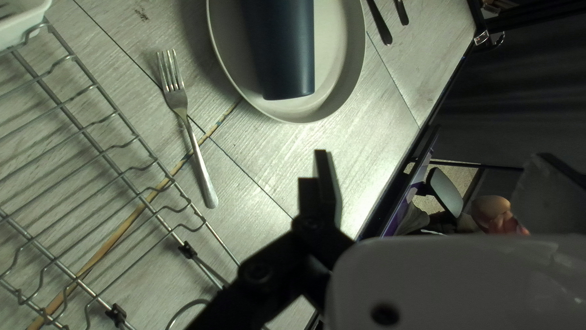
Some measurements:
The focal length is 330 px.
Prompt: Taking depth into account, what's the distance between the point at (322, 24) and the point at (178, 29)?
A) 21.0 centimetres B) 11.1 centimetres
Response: A) 21.0 centimetres

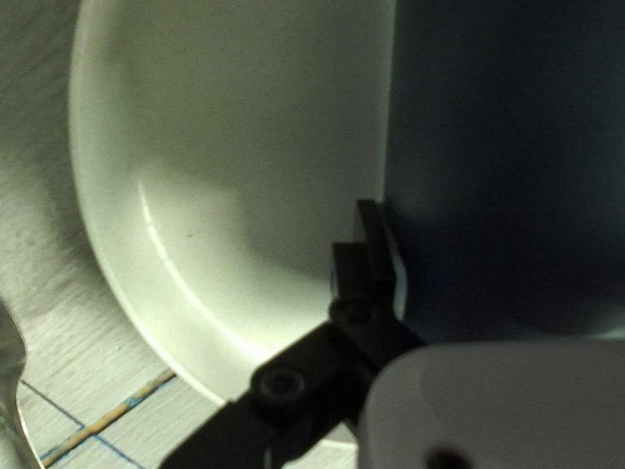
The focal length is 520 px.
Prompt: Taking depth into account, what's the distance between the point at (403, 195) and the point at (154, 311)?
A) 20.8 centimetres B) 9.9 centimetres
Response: B) 9.9 centimetres

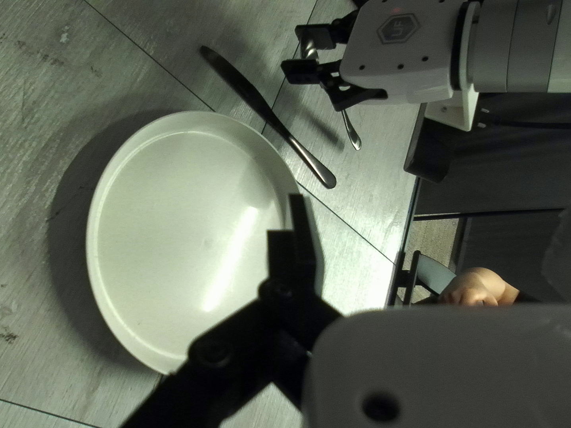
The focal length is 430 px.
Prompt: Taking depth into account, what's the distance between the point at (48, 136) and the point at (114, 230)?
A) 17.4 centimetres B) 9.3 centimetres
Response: B) 9.3 centimetres

